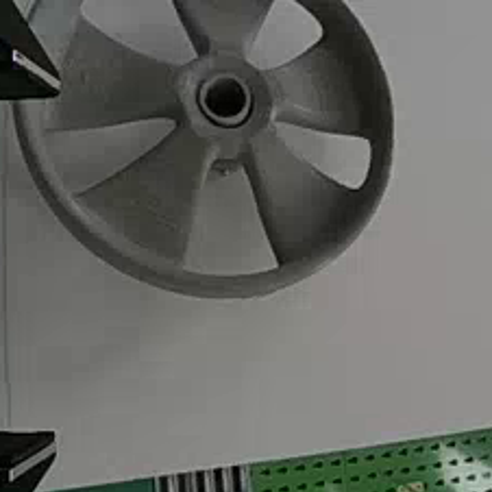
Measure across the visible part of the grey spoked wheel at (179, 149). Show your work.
Physical size ≈ 27.5 cm
Edges: (22, 149), (390, 149)
Size in the image = 390 - 22 = 368 px
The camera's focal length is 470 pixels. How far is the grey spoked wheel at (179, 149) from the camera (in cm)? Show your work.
Distance from the camera = focal length · physical size / size in the image = 470 · 27.5 / 368 = 35.1 cm
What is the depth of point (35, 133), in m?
0.305
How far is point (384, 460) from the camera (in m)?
1.279
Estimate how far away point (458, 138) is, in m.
0.491
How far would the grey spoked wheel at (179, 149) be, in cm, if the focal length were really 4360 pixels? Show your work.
Distance from the camera = focal length · physical size / size in the image = 4360 · 27.5 / 368 = 325.8 cm
